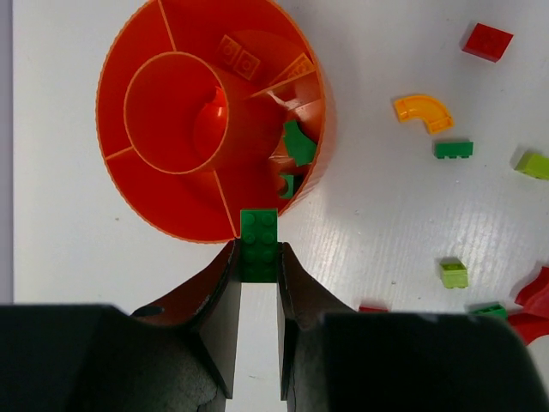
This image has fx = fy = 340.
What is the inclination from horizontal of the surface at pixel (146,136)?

approx. 85°

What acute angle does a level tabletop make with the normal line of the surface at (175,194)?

approx. 9°

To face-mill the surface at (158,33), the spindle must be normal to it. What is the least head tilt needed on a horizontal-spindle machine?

approx. 10°

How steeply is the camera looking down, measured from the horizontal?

approx. 71°

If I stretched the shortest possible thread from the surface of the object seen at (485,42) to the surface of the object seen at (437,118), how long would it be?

approx. 3.4 centimeters

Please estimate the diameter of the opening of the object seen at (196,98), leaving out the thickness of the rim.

approx. 5.9 centimeters

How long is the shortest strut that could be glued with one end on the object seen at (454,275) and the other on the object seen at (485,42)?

approx. 14.0 centimeters

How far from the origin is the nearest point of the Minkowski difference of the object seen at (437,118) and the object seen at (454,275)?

approx. 9.7 centimeters

